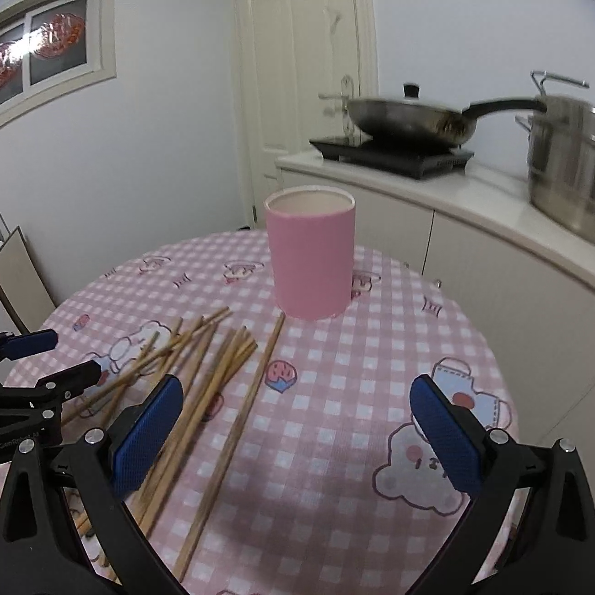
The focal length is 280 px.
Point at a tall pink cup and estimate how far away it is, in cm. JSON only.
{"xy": [310, 222], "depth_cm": 21.0}
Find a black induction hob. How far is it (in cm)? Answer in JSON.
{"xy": [412, 162], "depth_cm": 41.5}
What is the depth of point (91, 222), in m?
1.18
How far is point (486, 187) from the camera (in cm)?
44.0
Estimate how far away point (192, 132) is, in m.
1.31
